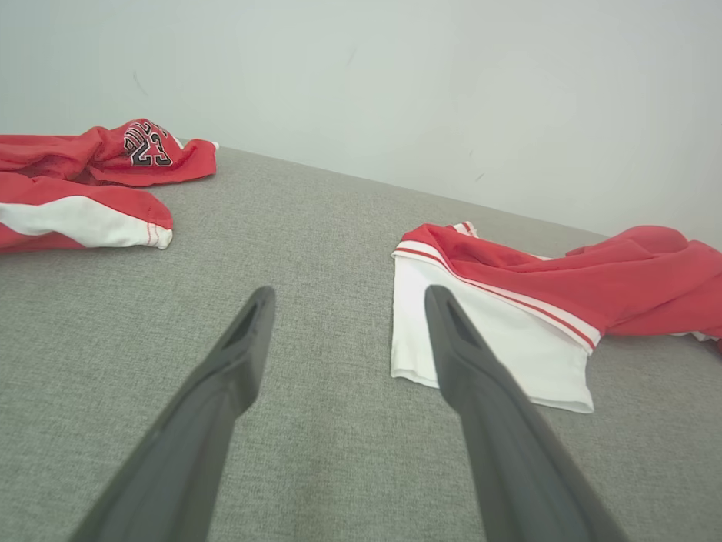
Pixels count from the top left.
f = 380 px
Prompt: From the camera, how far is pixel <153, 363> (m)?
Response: roughly 0.193 m

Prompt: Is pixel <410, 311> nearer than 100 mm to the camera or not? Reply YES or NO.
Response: NO

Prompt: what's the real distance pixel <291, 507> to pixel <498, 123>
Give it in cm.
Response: roughly 64.2 cm

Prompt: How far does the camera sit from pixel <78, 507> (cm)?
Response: roughly 14.1 cm

